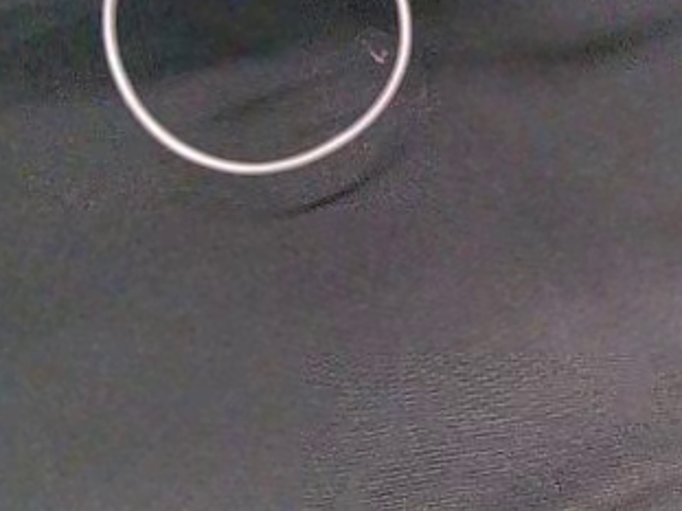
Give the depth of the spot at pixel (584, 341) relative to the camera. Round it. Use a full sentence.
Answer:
Measured from the camera, the spot at pixel (584, 341) is 23 centimeters away.
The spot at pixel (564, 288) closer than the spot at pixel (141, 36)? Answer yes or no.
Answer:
yes
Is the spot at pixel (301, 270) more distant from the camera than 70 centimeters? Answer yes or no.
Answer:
no
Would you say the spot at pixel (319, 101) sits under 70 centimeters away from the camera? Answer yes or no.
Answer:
yes
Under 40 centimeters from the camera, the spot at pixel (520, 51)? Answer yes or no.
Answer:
yes
